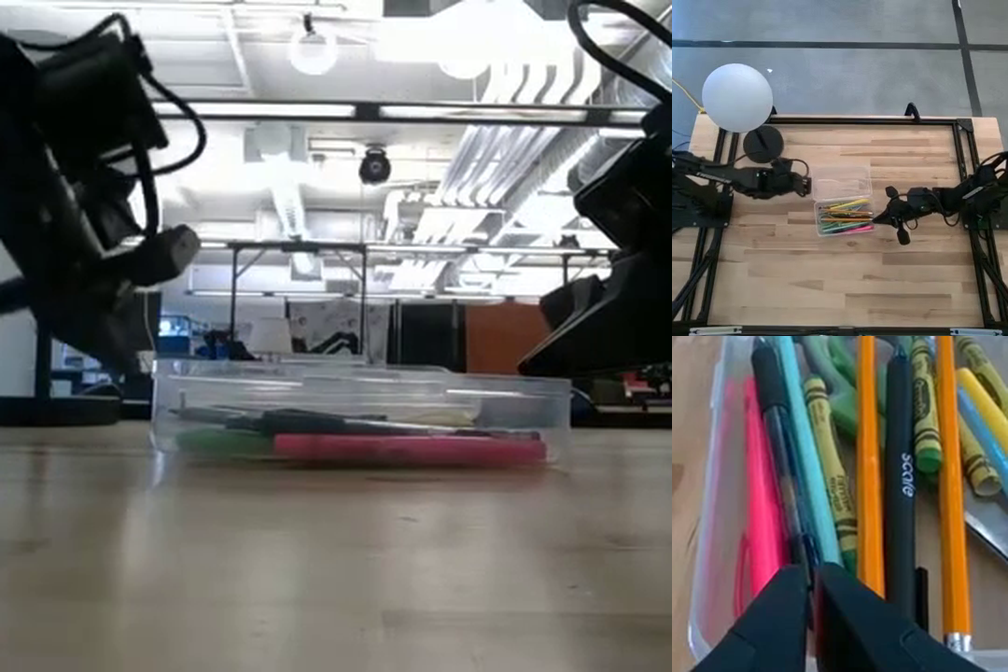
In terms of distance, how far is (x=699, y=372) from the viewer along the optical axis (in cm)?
22.5

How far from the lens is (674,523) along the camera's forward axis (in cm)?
16.7

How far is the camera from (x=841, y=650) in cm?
7.8

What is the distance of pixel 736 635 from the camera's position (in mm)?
71

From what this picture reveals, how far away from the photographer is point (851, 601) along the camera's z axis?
8.5cm

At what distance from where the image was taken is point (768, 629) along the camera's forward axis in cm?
7.3
